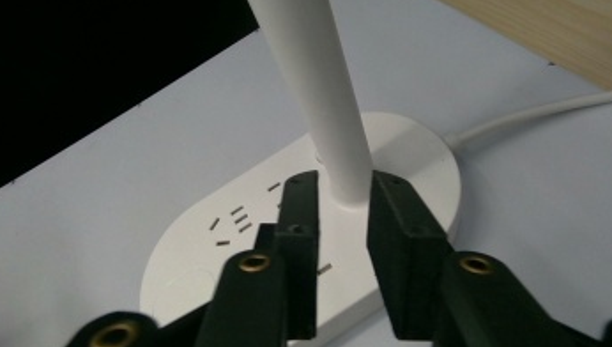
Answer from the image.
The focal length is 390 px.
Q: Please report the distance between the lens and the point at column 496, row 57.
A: 259 millimeters
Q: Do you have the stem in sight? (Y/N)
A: Y
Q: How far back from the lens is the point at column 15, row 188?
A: 340 millimeters
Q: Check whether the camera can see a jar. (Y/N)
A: N
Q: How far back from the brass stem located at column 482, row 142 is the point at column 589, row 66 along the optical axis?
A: No brass stem visible
